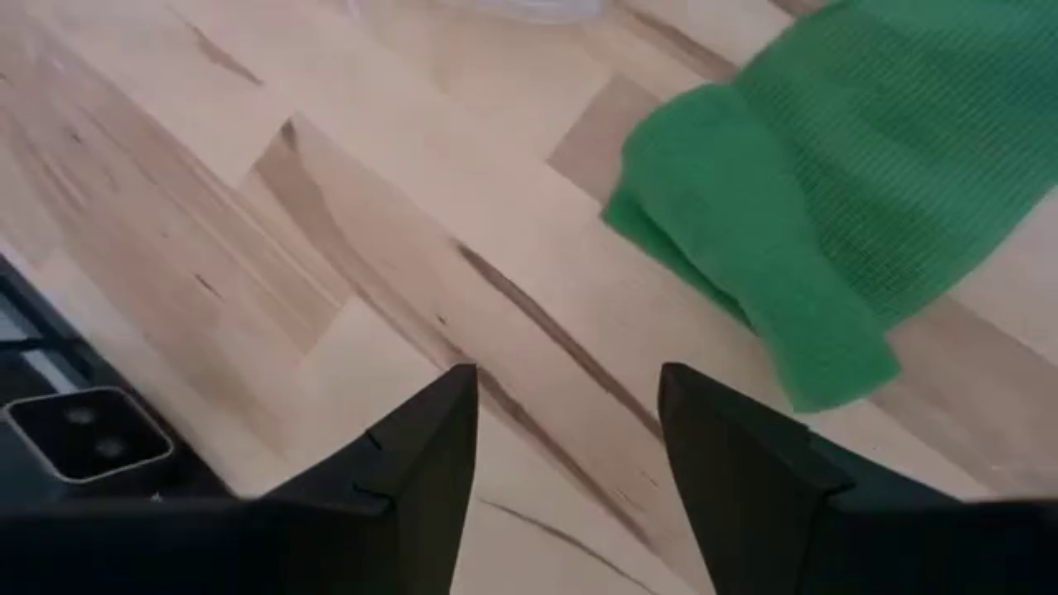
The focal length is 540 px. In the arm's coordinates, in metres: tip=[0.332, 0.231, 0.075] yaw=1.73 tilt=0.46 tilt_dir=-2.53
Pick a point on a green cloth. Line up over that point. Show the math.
Green cloth: pixel (832, 179)
Spot straight below the gripper: (609, 356)
Error right in the picture ≈ 0.078 m
Error up in the picture ≈ 0.063 m
Picture right, in the arm's axes = (cos(yaw), sin(yaw)) = (cos(1.73), sin(1.73)) = (-0.159, 0.987)
Picture up, in the arm's axes = (-sin(yaw), cos(yaw)) = (-0.987, -0.159)
Move = error right × picture right + error up × picture up = 0.078 × (-0.159, 0.987) + 0.063 × (-0.987, -0.159) = (-0.075, 0.067) m
New position = tip + move = (0.332, 0.231) + (-0.075, 0.067) = (0.257, 0.298) m
Distance to move = √((-0.075)² + 0.067²) = 0.101 m
Lined up to begin with (within 0.02 m)? 0.101 ≥ 0.02, so no
